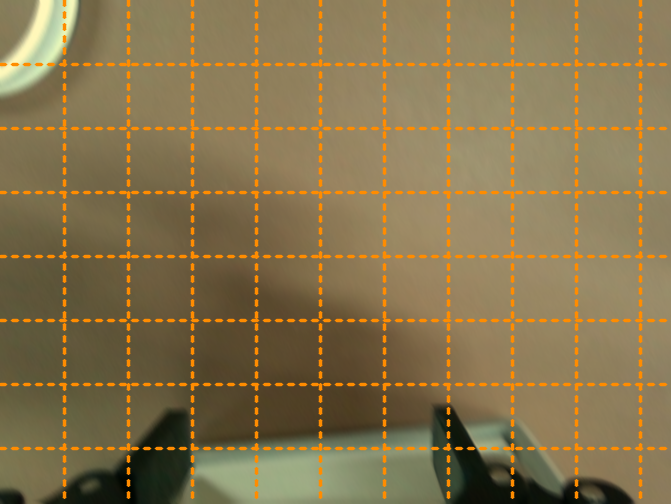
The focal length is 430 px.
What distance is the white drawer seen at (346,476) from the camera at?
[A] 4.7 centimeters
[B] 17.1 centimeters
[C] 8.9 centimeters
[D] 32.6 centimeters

D

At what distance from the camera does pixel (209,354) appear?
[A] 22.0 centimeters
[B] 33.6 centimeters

B

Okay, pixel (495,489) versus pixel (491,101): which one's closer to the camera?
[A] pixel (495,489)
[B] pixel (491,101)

A

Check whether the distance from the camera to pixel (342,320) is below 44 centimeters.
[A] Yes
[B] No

A

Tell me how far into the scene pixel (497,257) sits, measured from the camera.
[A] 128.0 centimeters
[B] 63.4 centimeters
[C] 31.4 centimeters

C

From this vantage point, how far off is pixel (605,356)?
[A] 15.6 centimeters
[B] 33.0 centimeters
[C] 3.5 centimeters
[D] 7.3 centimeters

B

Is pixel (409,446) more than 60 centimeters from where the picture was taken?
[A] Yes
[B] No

B

